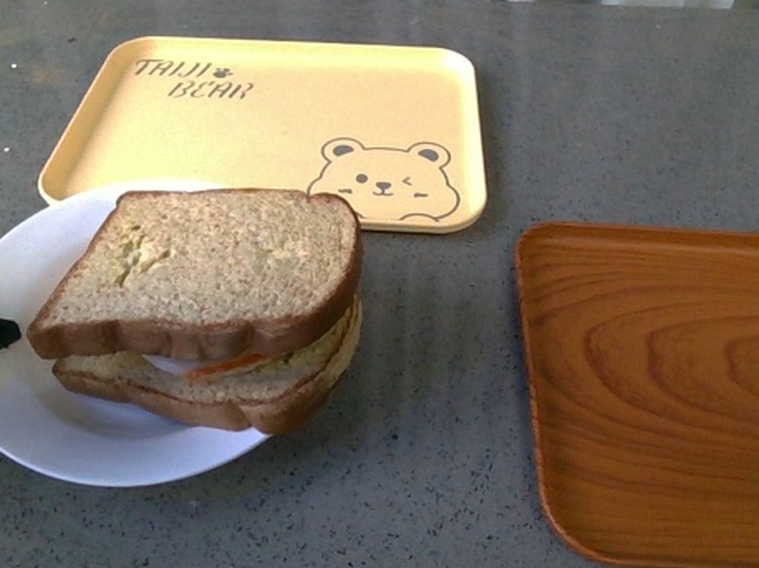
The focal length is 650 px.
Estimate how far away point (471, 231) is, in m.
0.440
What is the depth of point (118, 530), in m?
0.309
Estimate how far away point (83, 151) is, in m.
0.490
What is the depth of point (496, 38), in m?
0.615
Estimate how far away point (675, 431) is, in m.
0.348
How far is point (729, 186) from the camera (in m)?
0.481
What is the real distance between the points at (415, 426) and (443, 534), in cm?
5.8
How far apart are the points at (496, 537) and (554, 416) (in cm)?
7.6
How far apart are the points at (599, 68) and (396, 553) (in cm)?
47.1
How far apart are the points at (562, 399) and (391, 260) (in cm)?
14.0
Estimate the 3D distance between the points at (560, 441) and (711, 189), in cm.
25.9
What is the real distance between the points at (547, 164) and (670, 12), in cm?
30.5
